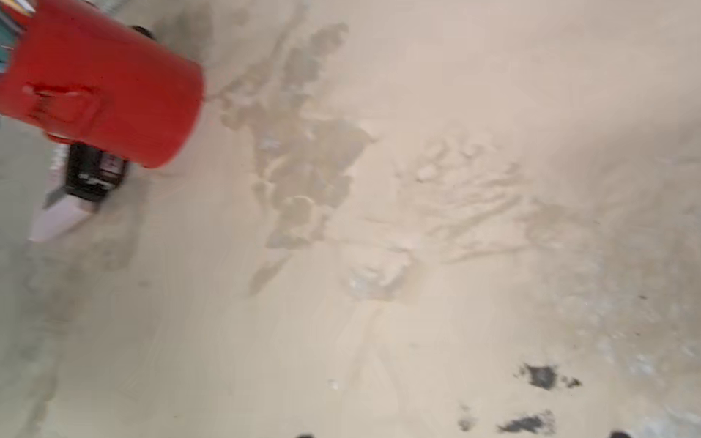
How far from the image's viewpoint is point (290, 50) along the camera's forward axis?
14.52 inches

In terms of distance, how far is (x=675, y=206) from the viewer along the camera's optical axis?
168mm

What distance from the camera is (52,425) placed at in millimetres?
436

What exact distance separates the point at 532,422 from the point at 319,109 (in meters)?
0.218

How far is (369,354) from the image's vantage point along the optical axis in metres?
0.250

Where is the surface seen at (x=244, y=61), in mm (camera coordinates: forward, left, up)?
(406, 78, 115)

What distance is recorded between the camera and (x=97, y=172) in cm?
46.4

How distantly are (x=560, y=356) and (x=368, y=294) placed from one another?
105 millimetres

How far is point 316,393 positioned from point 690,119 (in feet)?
0.699

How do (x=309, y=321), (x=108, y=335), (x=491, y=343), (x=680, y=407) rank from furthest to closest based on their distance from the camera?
(x=108, y=335)
(x=309, y=321)
(x=491, y=343)
(x=680, y=407)

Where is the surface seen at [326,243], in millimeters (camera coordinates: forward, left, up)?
(291, 11, -13)

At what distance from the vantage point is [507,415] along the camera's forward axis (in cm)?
19.5

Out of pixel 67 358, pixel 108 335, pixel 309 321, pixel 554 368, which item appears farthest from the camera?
pixel 67 358

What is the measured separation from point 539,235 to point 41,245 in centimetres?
50.8

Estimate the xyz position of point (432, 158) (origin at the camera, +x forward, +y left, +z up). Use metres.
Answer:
(0.255, -0.044, 0.030)

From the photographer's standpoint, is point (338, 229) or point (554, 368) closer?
point (554, 368)

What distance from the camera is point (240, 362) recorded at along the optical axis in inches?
12.29

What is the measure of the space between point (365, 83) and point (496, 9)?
91mm

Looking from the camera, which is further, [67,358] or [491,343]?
[67,358]

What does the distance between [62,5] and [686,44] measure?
1.235 feet

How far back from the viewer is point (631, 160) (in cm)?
18.3

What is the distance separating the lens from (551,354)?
188 mm

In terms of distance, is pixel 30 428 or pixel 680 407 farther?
pixel 30 428
